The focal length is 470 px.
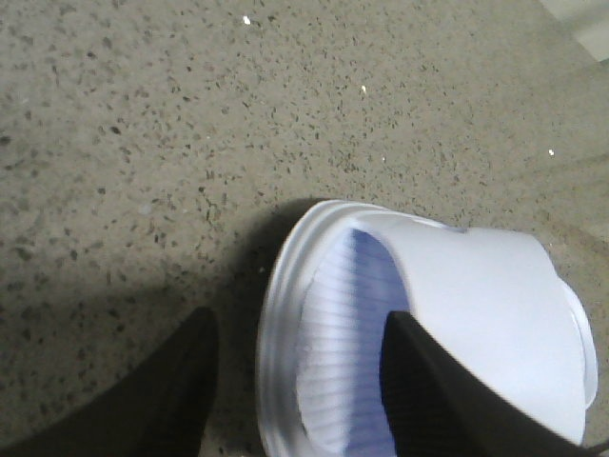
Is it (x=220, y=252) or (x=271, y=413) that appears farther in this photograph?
(x=220, y=252)

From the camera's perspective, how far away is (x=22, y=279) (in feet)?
0.385

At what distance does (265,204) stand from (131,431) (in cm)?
11.4

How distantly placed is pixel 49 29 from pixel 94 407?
11.2cm

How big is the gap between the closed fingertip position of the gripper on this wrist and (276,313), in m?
0.020

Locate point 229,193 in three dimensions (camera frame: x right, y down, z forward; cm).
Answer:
(-2.6, -0.6, 16.4)

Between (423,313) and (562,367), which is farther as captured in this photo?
(562,367)

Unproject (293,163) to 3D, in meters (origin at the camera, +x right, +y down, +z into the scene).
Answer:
(-0.005, -0.019, 0.188)

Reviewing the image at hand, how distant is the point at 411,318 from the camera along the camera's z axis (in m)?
0.110

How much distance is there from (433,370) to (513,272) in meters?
0.114

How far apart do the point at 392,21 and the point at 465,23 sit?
0.297 ft

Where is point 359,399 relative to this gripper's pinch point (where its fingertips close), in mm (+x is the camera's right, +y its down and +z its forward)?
(17, 26, 29)

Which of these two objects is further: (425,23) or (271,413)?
(425,23)

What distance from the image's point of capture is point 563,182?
0.383 m

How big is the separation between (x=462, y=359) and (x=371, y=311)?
33 mm

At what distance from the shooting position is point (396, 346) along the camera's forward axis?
10.3 centimetres

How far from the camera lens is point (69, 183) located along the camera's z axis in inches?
5.10

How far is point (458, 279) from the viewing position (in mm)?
167

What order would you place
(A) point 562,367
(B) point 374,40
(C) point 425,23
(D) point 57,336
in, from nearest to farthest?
1. (D) point 57,336
2. (A) point 562,367
3. (B) point 374,40
4. (C) point 425,23

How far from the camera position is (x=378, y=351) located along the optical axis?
15.4cm

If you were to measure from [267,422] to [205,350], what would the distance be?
1.80 inches

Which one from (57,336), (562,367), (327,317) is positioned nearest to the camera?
(57,336)

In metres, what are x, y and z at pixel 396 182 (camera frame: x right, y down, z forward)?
(0.045, -0.014, 0.231)

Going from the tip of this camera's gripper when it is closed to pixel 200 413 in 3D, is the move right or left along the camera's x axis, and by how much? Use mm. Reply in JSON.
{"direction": "left", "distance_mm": 21}

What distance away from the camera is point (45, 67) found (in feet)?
0.434

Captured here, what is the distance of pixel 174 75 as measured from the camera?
15.9 centimetres

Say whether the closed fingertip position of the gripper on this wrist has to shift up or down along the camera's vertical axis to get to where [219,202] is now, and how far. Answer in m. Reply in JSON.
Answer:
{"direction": "up", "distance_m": 0.036}
